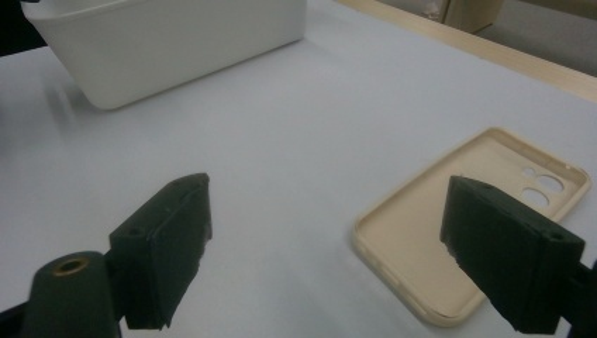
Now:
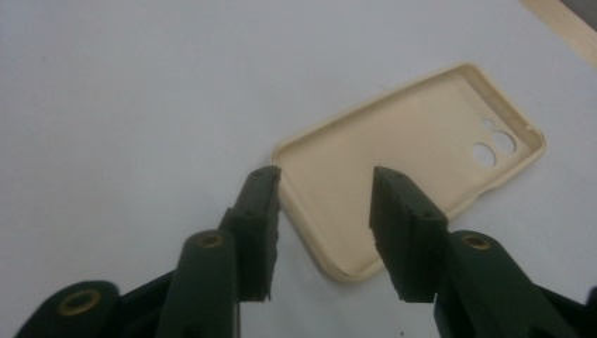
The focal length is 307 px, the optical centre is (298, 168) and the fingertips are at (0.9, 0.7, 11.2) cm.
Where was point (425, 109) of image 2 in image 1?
[469, 169]
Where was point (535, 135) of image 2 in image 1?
[577, 172]
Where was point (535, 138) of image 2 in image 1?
[578, 175]
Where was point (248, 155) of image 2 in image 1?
[329, 238]
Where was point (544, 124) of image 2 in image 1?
[580, 162]
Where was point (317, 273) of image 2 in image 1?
[418, 322]
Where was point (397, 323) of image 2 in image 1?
out of view
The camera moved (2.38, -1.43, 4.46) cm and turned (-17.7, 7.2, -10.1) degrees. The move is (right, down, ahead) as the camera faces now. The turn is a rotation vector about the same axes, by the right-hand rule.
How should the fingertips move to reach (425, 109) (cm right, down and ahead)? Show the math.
Same point in image 1: (469, 169)
Lens distortion: small
Corrected for the turn = (469, 169) rotated by (17.7, -7.2, 10.1) degrees = (432, 101)
Parallax in y = 101 − 109 = -8 px, too small to triangulate
Estimated depth ≈ 20.3 cm
Right of the camera = (x − centre x) × depth ÷ focal length = (425 − 298) × 20.3 ÷ 307 = 8.4 cm
Down from the camera = (y − centre y) × depth ÷ focal length = (109 − 168) × 20.3 ÷ 307 = -3.9 cm
From the fingertips = (right, down, depth) − fingertips = (8.4, -3.9, 20.3) − (0.9, 0.7, 11.2) = (7.5, -4.6, 9.1) cm
Between the fingers? no
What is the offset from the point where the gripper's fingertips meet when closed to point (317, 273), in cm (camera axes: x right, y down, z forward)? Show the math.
Same point in image 1: (418, 322)
Lens distortion: small
Corrected for the turn = (418, 322) rotated by (17.7, -7.2, 10.1) degrees = (349, 226)
Parallax in y = 226 − 273 = -47 px
Pixels from centre = 226 − 168 = 58 px
Depth = (focal length × move down − pixels from centre × move ahead) ÷ parallax = (307 × (-1.43) − 58 × 4.46) ÷ (-47) = (-439.01 − 258.68) ÷ (-47) = -697.69 ÷ (-47) = 14.8 cm
Right of the camera = (x − centre x) × depth ÷ focal length = (317 − 298) × 14.8 ÷ 307 = 0.9 cm
Down from the camera = (y − centre y) × depth ÷ focal length = (273 − 168) × 14.8 ÷ 307 = 5.1 cm
From the fingertips = (right, down, depth) − fingertips = (0.9, 5.1, 14.8) − (0.9, 0.7, 11.2) = (0.0, 4.4, 3.6) cm
Between the fingers? no
